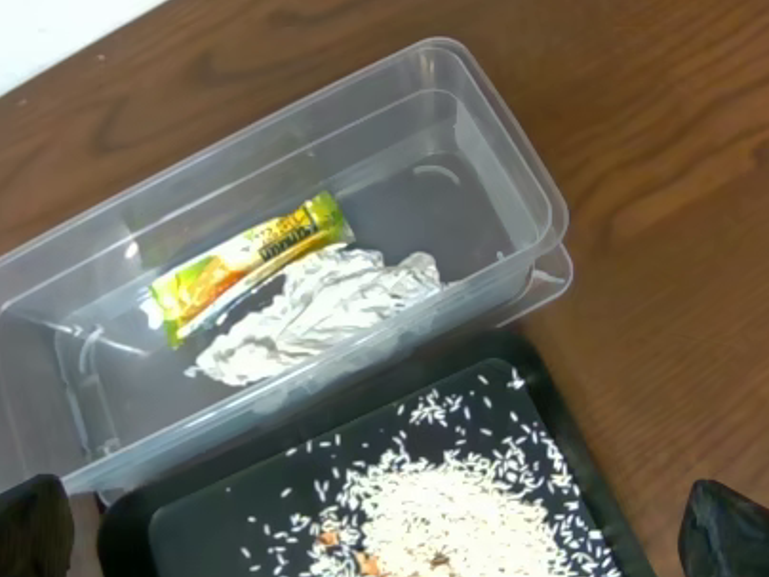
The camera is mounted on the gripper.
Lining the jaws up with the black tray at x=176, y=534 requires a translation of 0.118 m left and 0.212 m down.
